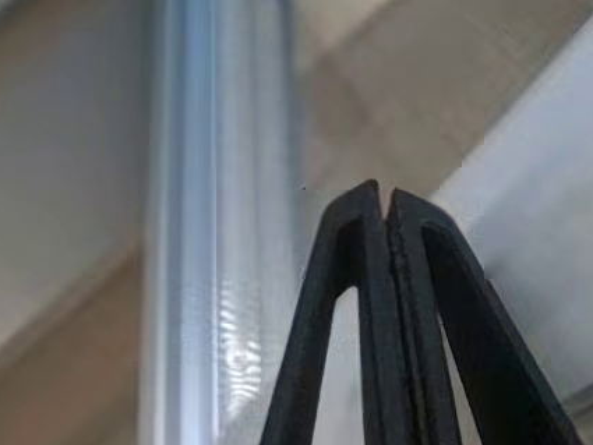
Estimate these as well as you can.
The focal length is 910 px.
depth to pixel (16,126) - 39.5 centimeters
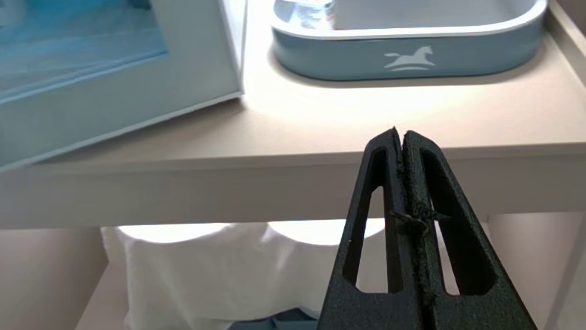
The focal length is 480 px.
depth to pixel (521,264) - 72.4 centimeters
